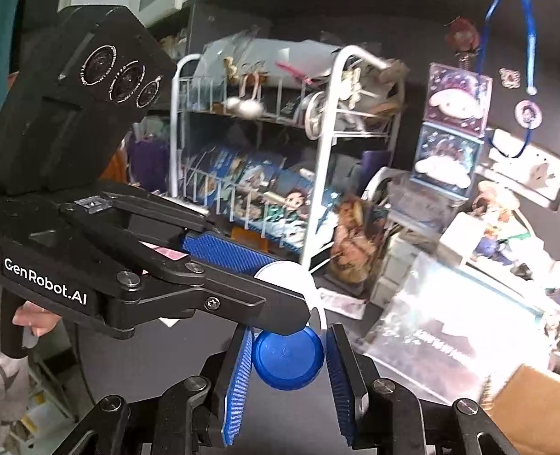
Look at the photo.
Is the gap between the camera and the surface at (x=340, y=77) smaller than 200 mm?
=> no
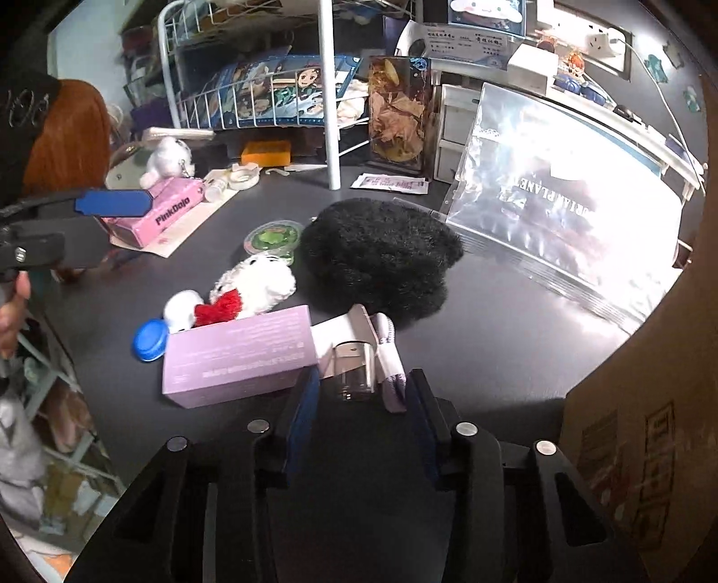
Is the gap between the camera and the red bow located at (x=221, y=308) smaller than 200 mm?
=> yes
